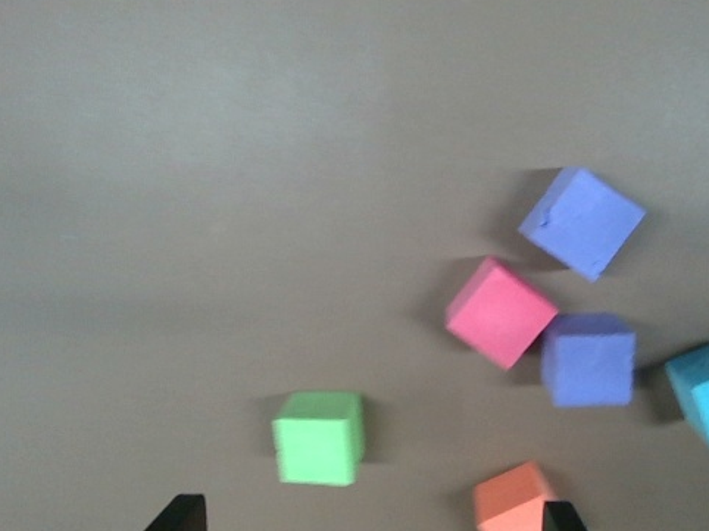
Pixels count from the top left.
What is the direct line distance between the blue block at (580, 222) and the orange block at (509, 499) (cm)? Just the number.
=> 24.6
